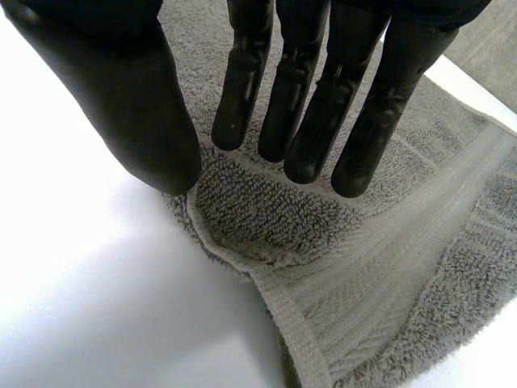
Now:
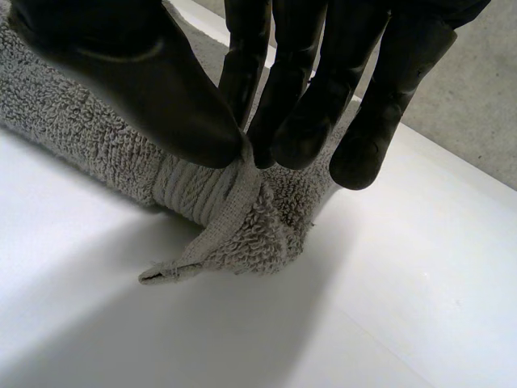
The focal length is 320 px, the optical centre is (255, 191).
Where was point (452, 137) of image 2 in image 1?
out of view
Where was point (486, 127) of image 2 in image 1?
out of view
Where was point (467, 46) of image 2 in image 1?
out of view
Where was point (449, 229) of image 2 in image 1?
out of view
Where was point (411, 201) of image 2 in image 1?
out of view
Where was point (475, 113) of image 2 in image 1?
out of view
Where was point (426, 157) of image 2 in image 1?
out of view
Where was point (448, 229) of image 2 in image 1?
out of view
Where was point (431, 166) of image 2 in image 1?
out of view
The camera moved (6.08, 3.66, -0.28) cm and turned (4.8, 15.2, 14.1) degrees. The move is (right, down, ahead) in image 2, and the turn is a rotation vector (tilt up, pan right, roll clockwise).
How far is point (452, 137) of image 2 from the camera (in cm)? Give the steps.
Match in image 1: out of view, so can't triangulate
Estimated depth ≈ 57.3 cm
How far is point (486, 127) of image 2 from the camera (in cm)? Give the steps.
Match in image 1: out of view, so can't triangulate
Estimated depth ≈ 54.3 cm
